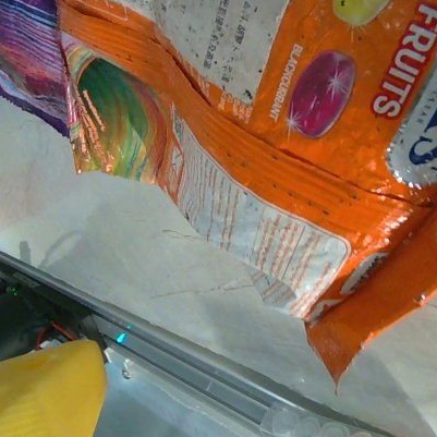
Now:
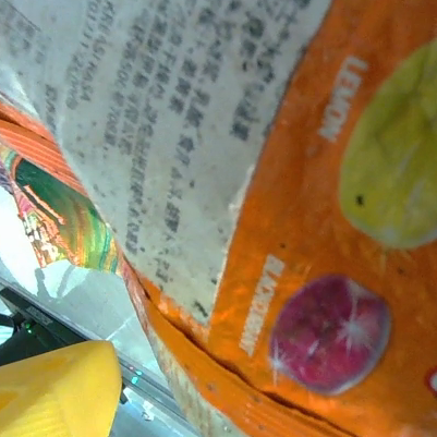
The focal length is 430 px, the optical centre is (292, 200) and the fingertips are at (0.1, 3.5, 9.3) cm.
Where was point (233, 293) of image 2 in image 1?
[270, 76]
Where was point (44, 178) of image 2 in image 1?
[101, 81]
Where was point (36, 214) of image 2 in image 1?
[84, 120]
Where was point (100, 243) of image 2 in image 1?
[130, 152]
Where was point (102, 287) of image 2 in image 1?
[106, 227]
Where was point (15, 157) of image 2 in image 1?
[86, 60]
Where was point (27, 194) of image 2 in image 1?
[83, 99]
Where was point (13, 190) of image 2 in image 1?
[67, 101]
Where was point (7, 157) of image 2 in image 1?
[78, 62]
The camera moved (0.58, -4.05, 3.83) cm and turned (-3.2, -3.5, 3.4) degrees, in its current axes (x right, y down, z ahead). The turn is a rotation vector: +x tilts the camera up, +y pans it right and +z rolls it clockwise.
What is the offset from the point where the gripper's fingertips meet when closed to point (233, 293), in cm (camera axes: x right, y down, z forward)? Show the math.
In image 1: (270, 76)
Lens distortion: small
Without the rotation = (270, 76) rotated by (3.2, 3.5, -3.4) degrees = (288, 51)
Shift in y = 51 - 293 = -242 px
Pixels from centre = 51 - 200 = -149 px
Depth = (focal length · move down - pixels from centre · move ahead) / shift = (430 · (-4.05) - (-149) · 3.83) / (-242) = (-1741.5 - (-570.67)) / (-242) = -1170.83 / (-242) = 4.8 cm
Right of the camera = (x - centre x) · depth / focal length = (233 - 292) · 4.8 / 430 = -0.7 cm
Down from the camera = (y - centre y) · depth / focal length = (293 - 200) · 4.8 / 430 = 1.0 cm
Offset = (right, down, depth) - fingertips = (-0.7, 1.0, 4.8) - (0.1, 3.5, 9.3) = (-0.8, -2.5, -4.5) cm
If I closed now, would that point be between the fingertips? no
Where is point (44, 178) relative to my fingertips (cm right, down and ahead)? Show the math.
In image 1: (101, 81)
Lens distortion: small
Without the rotation = (101, 81) rotated by (3.2, 3.5, -3.4) degrees = (122, 69)
Shift in y = 69 - 178 = -109 px
Pixels from centre = 69 - 200 = -131 px
Depth = (focal length · move down - pixels from centre · move ahead) / shift = (430 · (-4.05) - (-131) · 3.83) / (-109) = (-1741.5 - (-501.73)) / (-109) = -1239.77 / (-109) = 11.4 cm
Right of the camera = (x - centre x) · depth / focal length = (44 - 292) · 11.4 / 430 = -6.6 cm
Down from the camera = (y - centre y) · depth / focal length = (178 - 200) · 11.4 / 430 = -0.6 cm
Offset = (right, down, depth) - fingertips = (-6.6, -0.6, 11.4) - (0.1, 3.5, 9.3) = (-6.7, -4.1, 2.1) cm
If I closed now, would that point be between the fingertips? no
